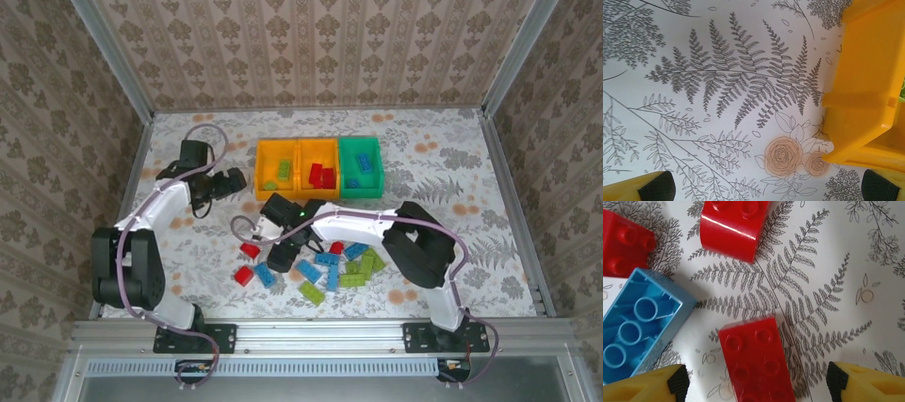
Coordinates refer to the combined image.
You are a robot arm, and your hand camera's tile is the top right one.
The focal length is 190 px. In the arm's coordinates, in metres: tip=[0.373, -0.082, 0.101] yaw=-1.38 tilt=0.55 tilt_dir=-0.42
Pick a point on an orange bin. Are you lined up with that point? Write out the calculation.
Orange bin: pixel (871, 79)
Where the gripper would land: (735, 146)
Offset right in the picture ≈ 0.097 m
Offset up in the picture ≈ 0.056 m
Picture right, in the arm's axes = (cos(yaw), sin(yaw)) = (cos(-1.38), sin(-1.38)) = (0.190, -0.982)
Picture up, in the arm's axes = (-sin(yaw), cos(yaw)) = (0.982, 0.190)
Move = offset right * picture right + offset up * picture up = 0.097 * (0.190, -0.982) + 0.056 * (0.982, 0.190) = (0.073, -0.085) m
New position = tip + move = (0.373, -0.082) + (0.073, -0.085) = (0.446, -0.167) m
Length of the move = sqrt(0.073^2 + (-0.085)^2) = 0.112 m
Lined up (within 0.02 m)? 0.112 >= 0.02, so no
